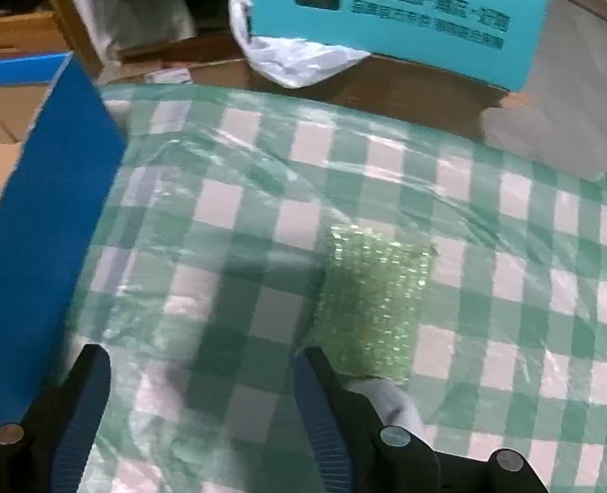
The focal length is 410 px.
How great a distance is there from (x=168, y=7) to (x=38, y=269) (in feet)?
2.24

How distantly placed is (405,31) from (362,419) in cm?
44.9

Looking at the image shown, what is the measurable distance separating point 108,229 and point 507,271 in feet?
1.04

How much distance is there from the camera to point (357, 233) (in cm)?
30.7

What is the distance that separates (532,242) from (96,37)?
75.0 cm

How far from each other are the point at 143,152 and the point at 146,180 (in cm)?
3.1

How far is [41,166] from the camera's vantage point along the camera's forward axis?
0.665ft

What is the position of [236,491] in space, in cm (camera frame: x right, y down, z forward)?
(-3.5, 15.9, 23.3)

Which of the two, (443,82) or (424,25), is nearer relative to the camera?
(424,25)

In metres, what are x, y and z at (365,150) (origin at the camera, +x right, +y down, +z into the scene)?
(0.052, -0.077, 0.326)

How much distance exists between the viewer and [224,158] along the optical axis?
1.025 ft

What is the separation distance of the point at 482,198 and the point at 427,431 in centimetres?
18.6

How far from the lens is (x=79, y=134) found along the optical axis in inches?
9.49

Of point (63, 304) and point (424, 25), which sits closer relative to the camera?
point (63, 304)

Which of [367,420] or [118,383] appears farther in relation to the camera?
[118,383]

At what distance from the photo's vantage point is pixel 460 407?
27.4cm

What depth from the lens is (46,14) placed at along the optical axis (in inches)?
24.05

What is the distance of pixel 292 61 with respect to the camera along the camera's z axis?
44.8 cm

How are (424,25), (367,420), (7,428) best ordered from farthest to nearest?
(424,25) → (367,420) → (7,428)

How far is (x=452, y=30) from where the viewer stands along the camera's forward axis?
411mm

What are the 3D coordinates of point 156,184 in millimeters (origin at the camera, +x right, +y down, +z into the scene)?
(-109, -47, 293)

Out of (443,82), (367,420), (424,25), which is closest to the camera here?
(367,420)

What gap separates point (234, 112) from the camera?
32.4cm
